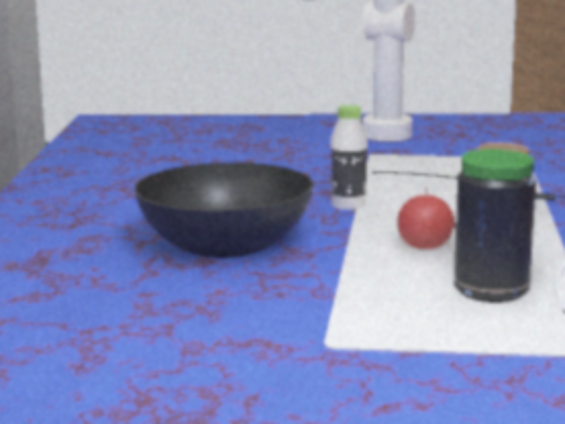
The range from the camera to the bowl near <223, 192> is one hundred twenty centimetres.
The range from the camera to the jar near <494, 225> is ninety-two centimetres.
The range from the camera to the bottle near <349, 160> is one hundred twenty-three centimetres.
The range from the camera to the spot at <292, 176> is one hundred seventeen centimetres.
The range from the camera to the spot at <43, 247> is one hundred thirteen centimetres.
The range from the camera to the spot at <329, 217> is one hundred twenty-two centimetres.
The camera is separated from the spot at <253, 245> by one hundred six centimetres.
